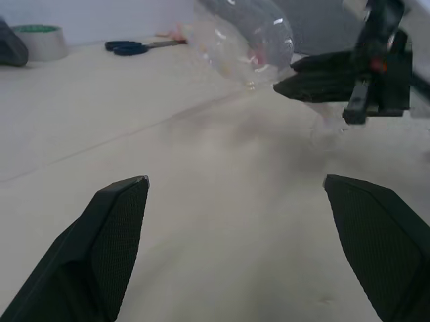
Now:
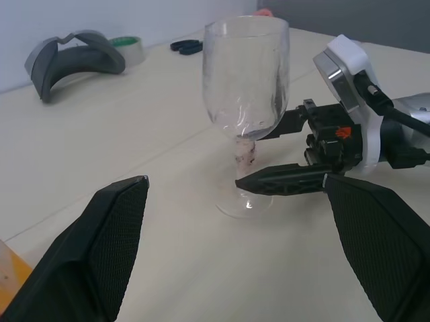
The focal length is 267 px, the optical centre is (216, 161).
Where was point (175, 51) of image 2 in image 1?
[109, 51]
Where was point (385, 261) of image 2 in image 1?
on the gripper
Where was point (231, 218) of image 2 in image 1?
hidden
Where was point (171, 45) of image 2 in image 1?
[106, 44]
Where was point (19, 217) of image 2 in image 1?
out of view
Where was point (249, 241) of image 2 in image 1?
out of view
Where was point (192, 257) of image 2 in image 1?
out of view
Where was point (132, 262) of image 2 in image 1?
on the gripper
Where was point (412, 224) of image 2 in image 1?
on the gripper
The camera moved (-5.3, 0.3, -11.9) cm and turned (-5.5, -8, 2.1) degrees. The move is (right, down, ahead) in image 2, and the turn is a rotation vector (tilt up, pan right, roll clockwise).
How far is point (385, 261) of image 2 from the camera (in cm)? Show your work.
Match in image 1: it moves with the camera, so can't triangulate
Estimated depth ≈ 6.8 cm
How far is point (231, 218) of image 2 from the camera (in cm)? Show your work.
Match in image 1: hidden, so can't triangulate
Estimated depth ≈ 26.7 cm
